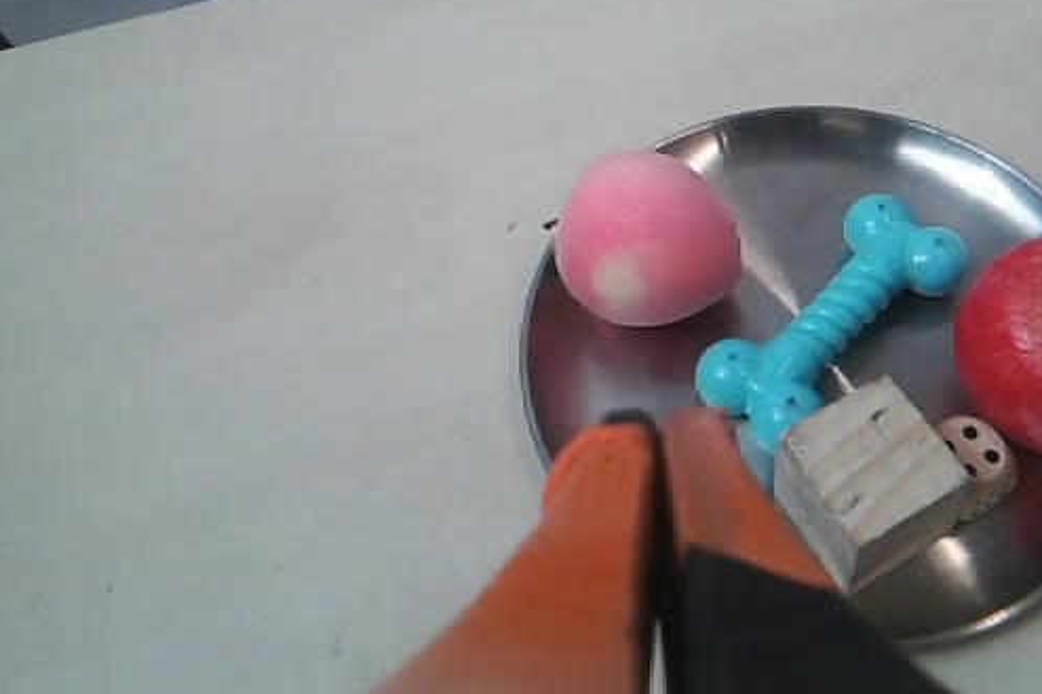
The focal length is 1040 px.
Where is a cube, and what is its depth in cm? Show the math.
Position in the image: (872, 479)
Edges: (818, 411), (919, 549)
Apparent span = √((919 − 818)² + (549 − 411)²) = 171 px
Physical span ≈ 6.0 cm
Distance from the camera = focal length × physical span / apparent span = 1040 × 6.0 / 171 = 36.5 cm
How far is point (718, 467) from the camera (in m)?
0.10
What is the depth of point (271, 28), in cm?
60.7
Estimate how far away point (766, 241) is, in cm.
49.0
